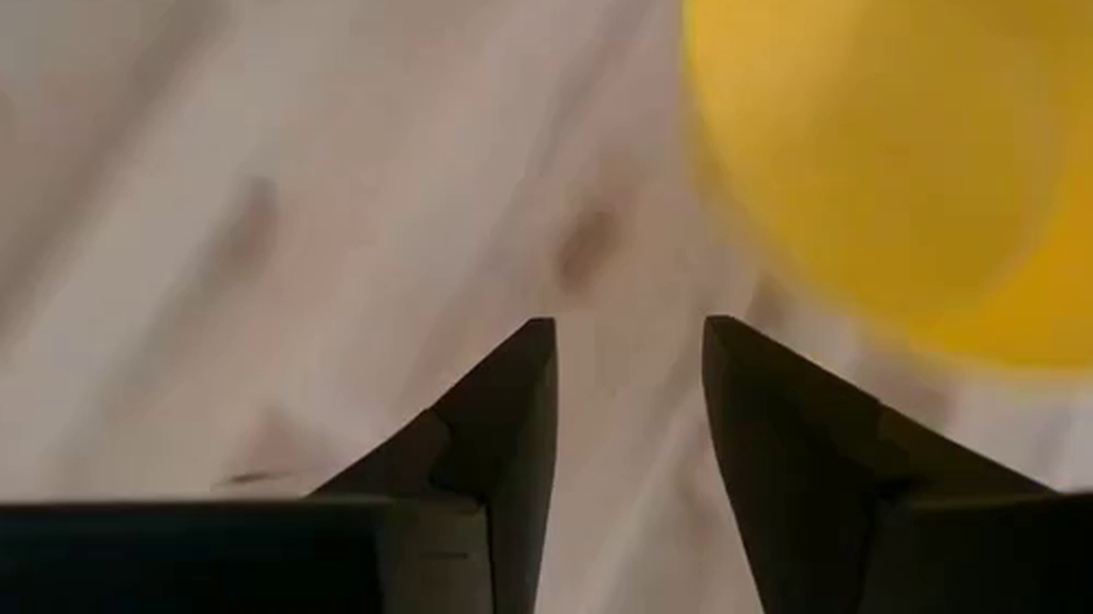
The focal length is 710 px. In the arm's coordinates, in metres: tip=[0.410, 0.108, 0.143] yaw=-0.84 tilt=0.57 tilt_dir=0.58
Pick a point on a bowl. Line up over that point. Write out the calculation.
Bowl: pixel (976, 88)
Spot straight below the gripper: (563, 363)
Offset right in the image ~ 0.085 m
Offset up in the image ~ 0.061 m
Image right, in the arm's axes = (cos(yaw), sin(yaw)) = (cos(-0.84), sin(-0.84)) = (0.667, -0.745)
Image up, in the arm's axes = (-sin(yaw), cos(yaw)) = (0.745, 0.667)
Move = offset right * image right + offset up * image up = 0.085 * (0.667, -0.745) + 0.061 * (0.745, 0.667) = (0.102, -0.023) m
New position = tip + move = (0.410, 0.108) + (0.102, -0.023) = (0.512, 0.085) m
Length of the move = sqrt(0.102**2 + (-0.023)**2) = 0.105 m
Lined up already (within 0.02 m)? 0.105 >= 0.02, so no
